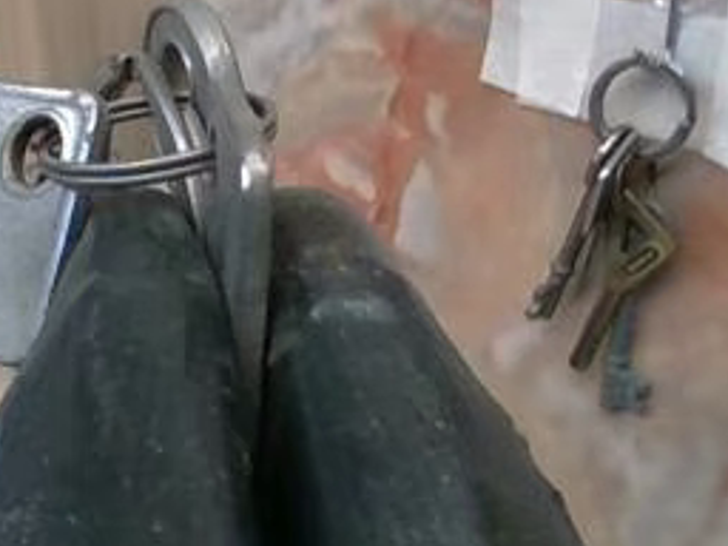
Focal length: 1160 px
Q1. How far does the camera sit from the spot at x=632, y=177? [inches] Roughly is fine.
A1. 13

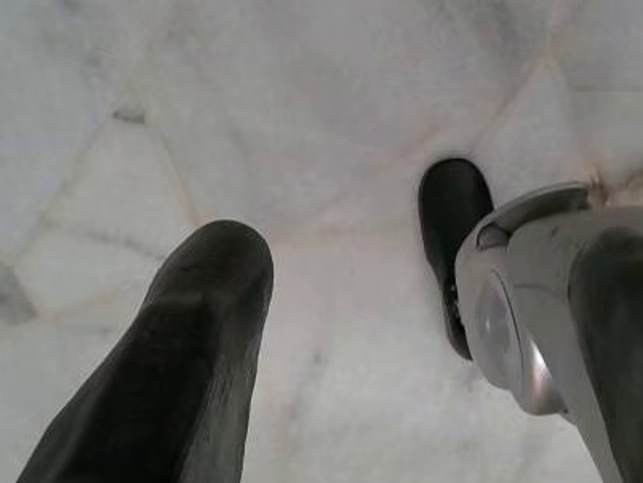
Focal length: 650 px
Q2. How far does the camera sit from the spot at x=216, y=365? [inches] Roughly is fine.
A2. 3

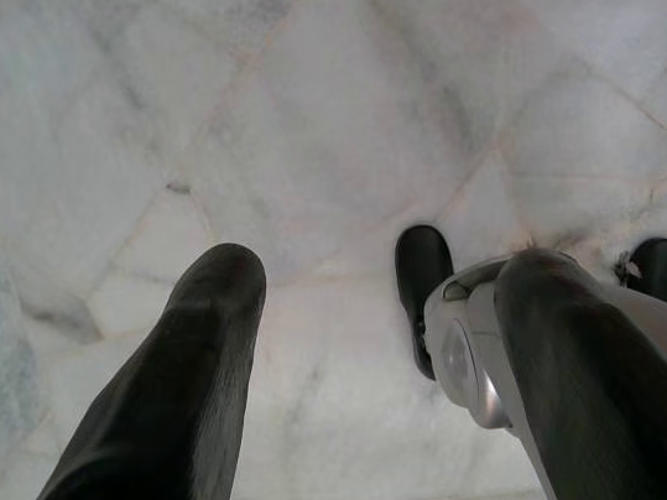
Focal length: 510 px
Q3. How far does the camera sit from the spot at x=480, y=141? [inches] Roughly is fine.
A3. 25

